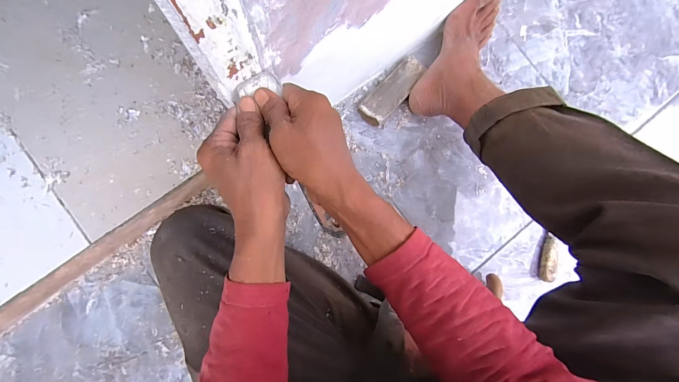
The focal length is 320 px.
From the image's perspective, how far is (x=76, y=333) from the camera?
1.659 feet

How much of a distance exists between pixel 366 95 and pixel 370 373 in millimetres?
449

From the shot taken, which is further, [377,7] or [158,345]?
[158,345]

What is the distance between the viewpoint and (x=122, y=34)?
49.3 centimetres

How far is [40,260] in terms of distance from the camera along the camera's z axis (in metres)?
0.444

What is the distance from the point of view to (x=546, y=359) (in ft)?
0.858

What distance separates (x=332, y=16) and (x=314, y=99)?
0.338 feet

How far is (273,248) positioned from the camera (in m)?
0.299

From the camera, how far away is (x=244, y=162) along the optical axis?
282mm

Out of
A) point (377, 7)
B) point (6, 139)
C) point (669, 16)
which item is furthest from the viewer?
point (669, 16)

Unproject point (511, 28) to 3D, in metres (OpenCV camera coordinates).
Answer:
(0.348, -0.328, 0.647)

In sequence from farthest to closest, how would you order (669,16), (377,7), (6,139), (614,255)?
1. (669,16)
2. (6,139)
3. (377,7)
4. (614,255)

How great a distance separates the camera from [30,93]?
0.466m

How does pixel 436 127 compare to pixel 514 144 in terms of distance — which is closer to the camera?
pixel 514 144

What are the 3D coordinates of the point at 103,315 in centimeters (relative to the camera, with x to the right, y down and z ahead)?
(-37.7, 19.8, 51.1)

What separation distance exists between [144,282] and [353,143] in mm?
424

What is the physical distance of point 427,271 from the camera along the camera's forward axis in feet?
0.895

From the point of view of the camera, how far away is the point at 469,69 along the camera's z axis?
1.659 feet

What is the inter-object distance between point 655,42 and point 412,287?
838 mm

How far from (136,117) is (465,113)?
50.2 cm

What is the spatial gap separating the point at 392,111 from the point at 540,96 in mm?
234

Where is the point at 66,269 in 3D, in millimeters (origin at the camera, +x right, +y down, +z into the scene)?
(-394, 113, 461)

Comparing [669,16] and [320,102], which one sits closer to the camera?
[320,102]
